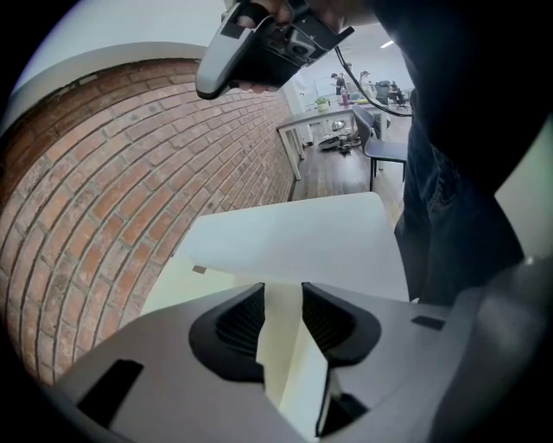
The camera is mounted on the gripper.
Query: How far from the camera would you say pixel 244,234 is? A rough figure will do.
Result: 32cm
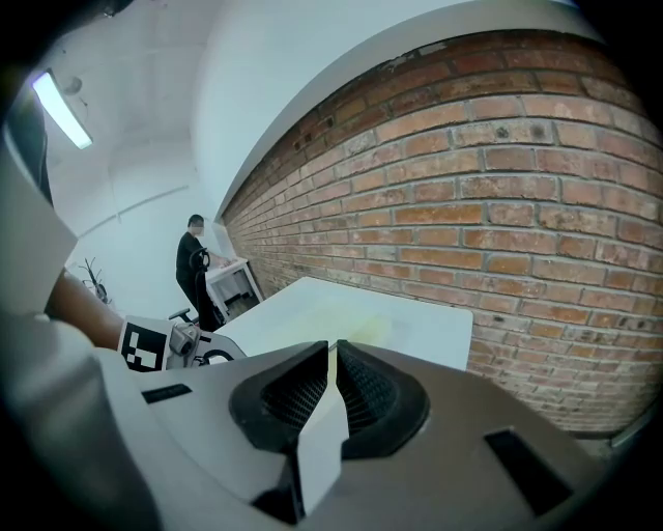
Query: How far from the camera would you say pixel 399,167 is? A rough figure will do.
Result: 36cm
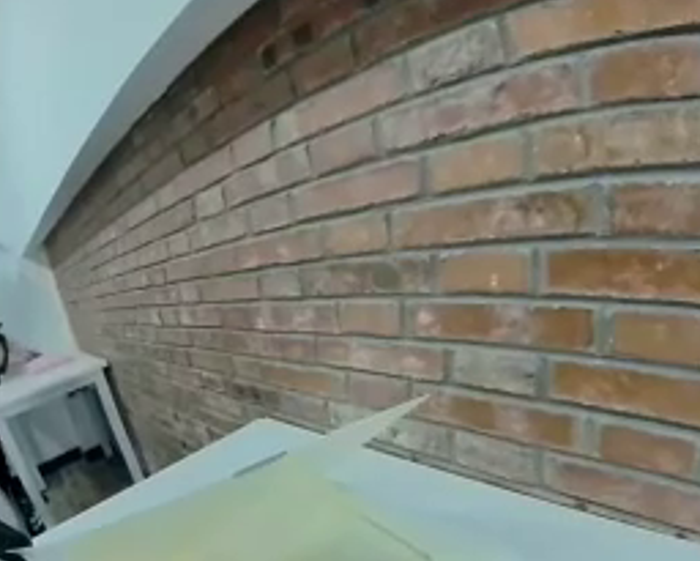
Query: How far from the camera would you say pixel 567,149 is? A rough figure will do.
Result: 40cm
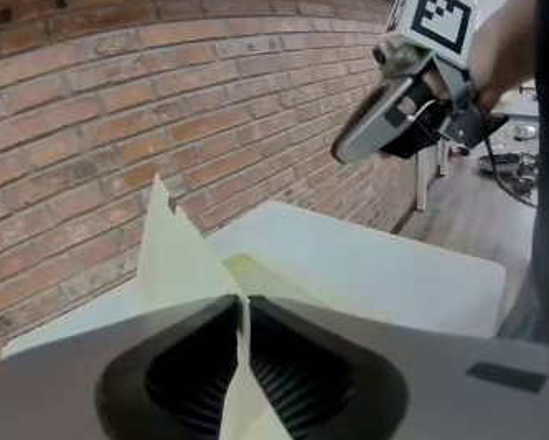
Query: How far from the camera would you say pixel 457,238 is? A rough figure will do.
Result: 150cm
